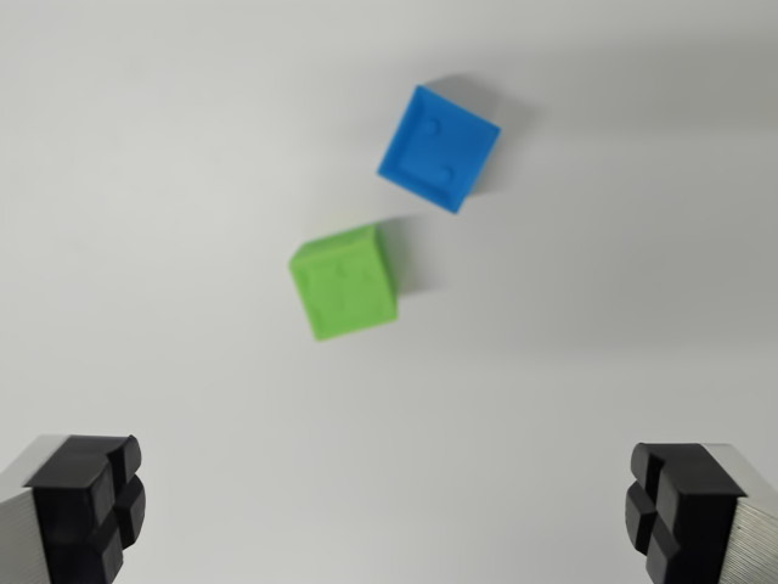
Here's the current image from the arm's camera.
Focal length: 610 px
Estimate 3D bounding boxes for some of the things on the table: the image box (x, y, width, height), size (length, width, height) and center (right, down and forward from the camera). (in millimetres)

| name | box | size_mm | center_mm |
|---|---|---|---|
| green block | [289, 225, 109, 116] | [57, 57, 52] | [-26, -11, 402] |

